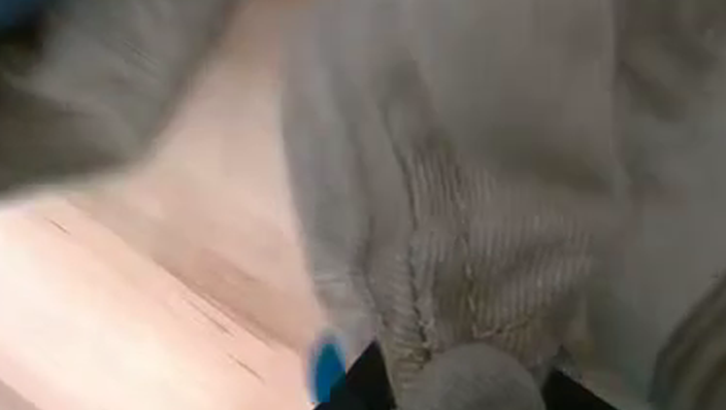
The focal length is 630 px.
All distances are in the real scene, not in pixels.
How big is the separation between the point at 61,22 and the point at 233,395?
0.174m

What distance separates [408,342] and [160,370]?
0.251 metres

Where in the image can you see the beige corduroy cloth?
(474,263)

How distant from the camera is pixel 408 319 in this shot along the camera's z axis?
0.265 feet

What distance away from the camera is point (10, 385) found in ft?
1.083

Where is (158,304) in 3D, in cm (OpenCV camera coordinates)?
(-9.5, 4.7, 29.5)

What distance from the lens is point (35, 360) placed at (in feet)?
1.058

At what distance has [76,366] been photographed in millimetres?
315

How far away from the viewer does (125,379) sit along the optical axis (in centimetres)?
30.8

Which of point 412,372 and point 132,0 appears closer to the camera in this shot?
point 412,372

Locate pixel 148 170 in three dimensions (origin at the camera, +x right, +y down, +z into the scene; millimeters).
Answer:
(-95, -15, 284)

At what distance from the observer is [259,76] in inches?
10.32

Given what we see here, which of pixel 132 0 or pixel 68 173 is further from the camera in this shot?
pixel 68 173

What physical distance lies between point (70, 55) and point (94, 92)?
0.64 inches

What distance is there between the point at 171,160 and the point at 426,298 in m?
0.222

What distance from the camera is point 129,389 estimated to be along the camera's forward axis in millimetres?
308

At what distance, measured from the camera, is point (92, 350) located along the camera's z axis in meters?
0.311
